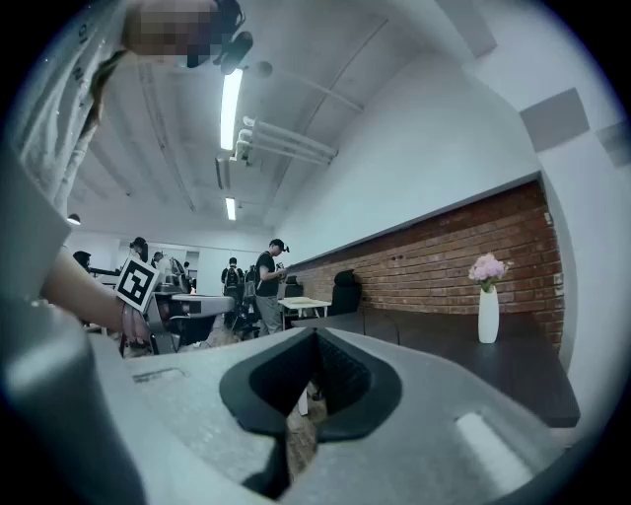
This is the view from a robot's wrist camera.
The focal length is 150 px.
Which one's further back, the point at [311, 216] or the point at [382, 234]?
the point at [311, 216]

In this image, which is closer: the point at [400, 216] or the point at [275, 227]?
the point at [400, 216]

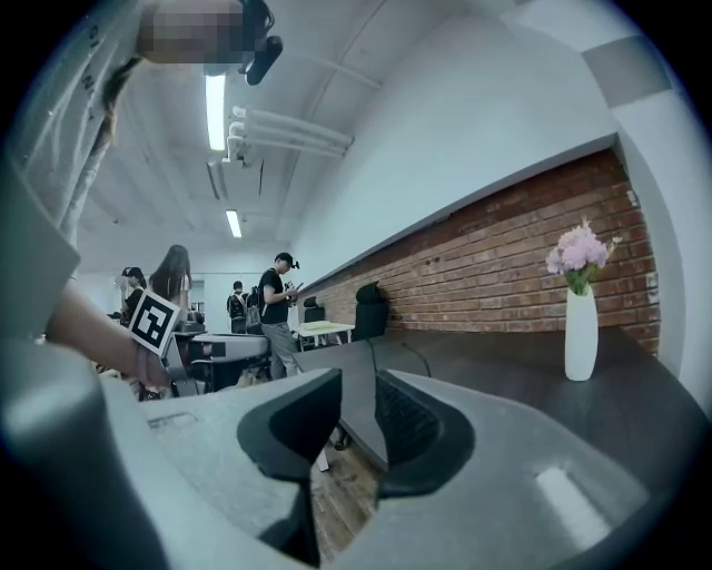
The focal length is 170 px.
Which one's further back, the point at [412, 209] or the point at [376, 277]?
the point at [376, 277]

In this image, which is closer: the point at [326, 203] or the point at [286, 242]?
the point at [326, 203]

